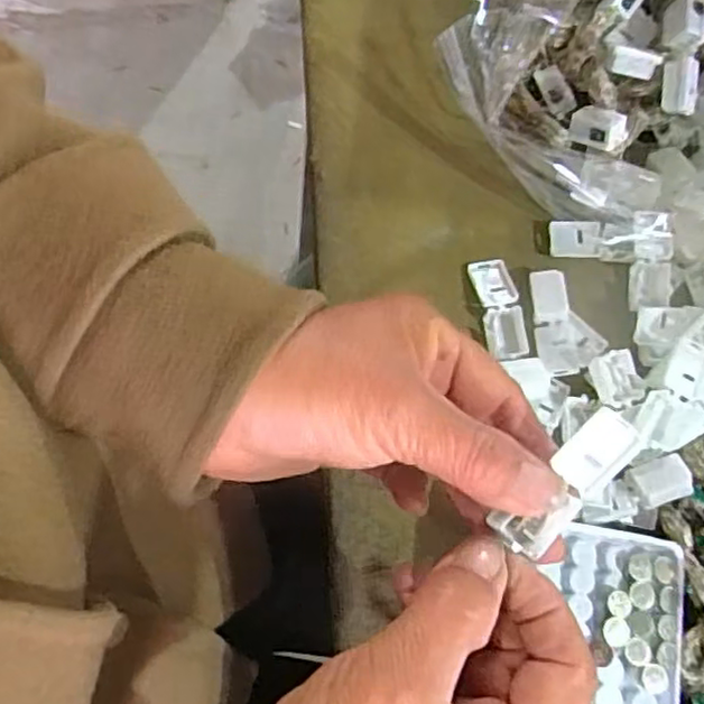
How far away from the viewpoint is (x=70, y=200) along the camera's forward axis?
0.227 meters

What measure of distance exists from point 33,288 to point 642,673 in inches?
11.25

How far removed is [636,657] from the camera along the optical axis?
31.5 centimetres

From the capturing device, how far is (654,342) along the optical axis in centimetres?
37.1

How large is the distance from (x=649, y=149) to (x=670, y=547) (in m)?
0.216

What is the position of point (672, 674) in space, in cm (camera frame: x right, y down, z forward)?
(13.7, 13.8, 31.6)

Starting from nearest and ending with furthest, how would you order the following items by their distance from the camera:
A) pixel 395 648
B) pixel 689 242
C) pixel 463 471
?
pixel 395 648
pixel 463 471
pixel 689 242

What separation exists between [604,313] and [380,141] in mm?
153

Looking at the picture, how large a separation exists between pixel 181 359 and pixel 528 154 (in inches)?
9.78

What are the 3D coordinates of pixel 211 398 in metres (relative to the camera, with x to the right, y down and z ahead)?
(-0.041, 0.014, 0.214)

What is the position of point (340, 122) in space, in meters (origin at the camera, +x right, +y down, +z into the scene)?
(-0.006, -0.126, 0.405)

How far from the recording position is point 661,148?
1.330 ft

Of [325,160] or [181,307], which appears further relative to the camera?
[325,160]

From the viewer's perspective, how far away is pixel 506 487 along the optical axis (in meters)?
0.228

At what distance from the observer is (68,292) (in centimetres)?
21.8

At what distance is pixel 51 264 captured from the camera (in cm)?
21.7

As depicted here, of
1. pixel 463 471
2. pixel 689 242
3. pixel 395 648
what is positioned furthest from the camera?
pixel 689 242

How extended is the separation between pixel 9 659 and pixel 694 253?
1.175 ft

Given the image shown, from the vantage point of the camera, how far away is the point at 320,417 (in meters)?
0.219

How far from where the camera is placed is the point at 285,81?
121.8 centimetres

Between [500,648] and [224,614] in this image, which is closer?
[500,648]

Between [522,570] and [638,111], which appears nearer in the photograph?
[522,570]

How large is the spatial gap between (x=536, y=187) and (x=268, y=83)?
0.922 meters
